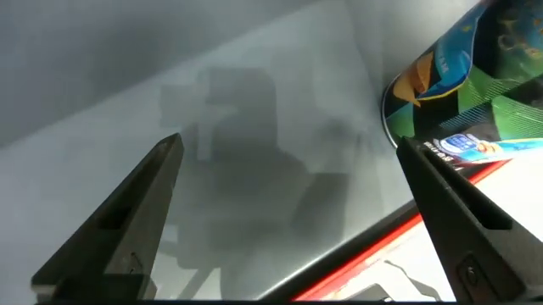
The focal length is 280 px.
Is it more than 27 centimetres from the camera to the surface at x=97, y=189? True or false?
False.
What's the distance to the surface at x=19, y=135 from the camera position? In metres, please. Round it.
0.16 metres.
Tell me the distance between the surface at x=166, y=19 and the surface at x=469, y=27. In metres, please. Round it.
0.17 metres.
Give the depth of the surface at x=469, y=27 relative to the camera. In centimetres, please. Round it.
11 centimetres.
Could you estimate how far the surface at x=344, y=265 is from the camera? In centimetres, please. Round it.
16 centimetres.
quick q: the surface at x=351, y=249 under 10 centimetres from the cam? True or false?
False.
